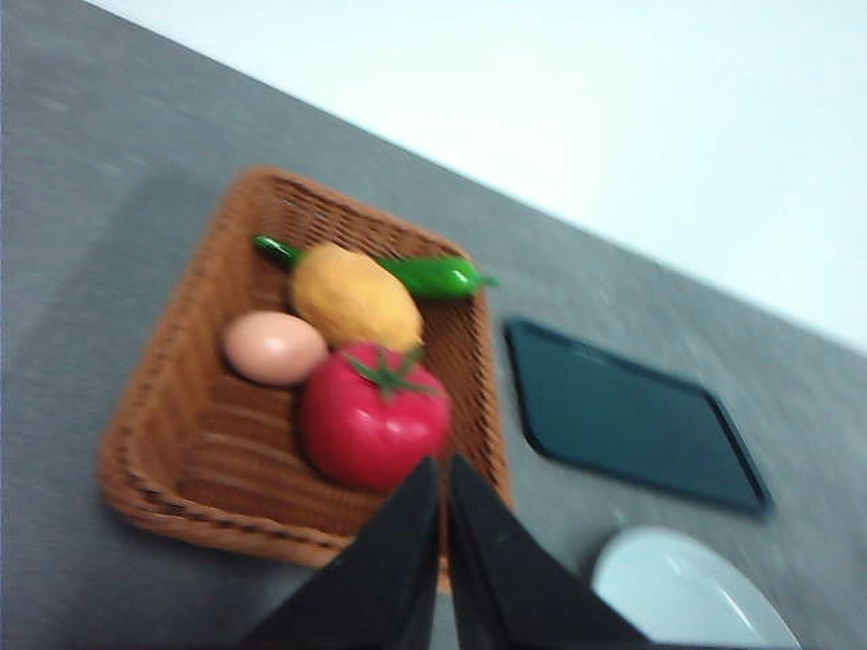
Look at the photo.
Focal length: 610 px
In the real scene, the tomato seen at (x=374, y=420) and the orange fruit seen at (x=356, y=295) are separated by 10.6 cm, point to point.
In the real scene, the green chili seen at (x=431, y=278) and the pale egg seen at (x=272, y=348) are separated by 14.2 cm, point to point.
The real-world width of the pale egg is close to 5.9 cm.
